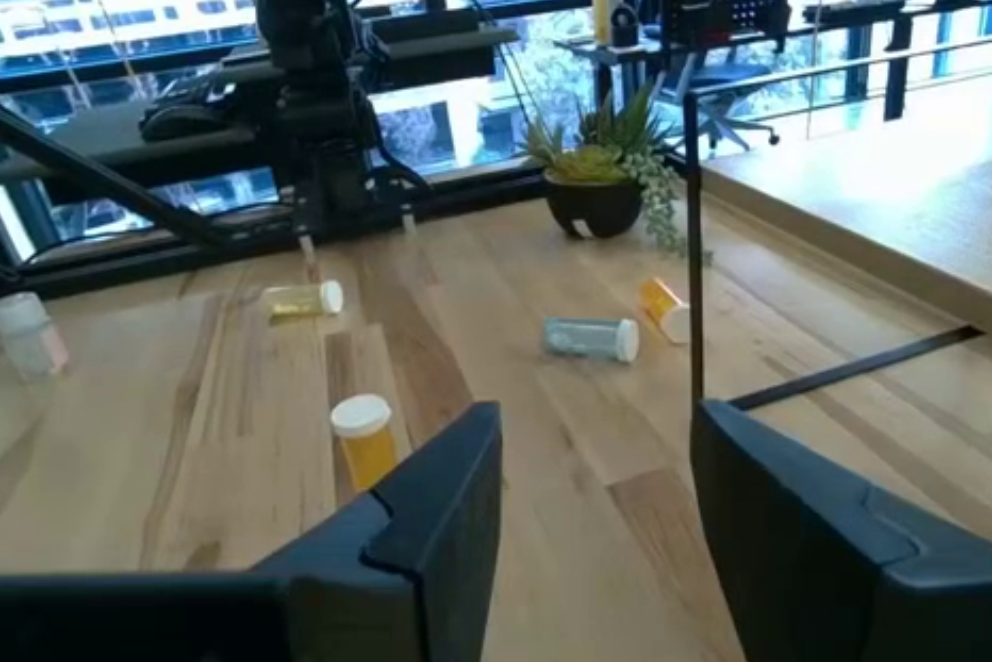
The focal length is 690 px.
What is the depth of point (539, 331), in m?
0.505
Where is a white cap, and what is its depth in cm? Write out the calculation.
Pixel: (360, 416)
Endpoints: (333, 423), (391, 408)
Size in the image = sqrt((391 - 333)**2 + (423 - 408)**2) = 60 px
Real size ~ 2.7 cm
Depth = focal length * real size / size in the image = 690 * 2.7 / 60 = 31.1 cm
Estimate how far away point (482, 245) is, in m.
0.671
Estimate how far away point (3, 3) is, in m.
2.858
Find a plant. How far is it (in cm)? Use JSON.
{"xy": [620, 137], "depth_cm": 63.7}
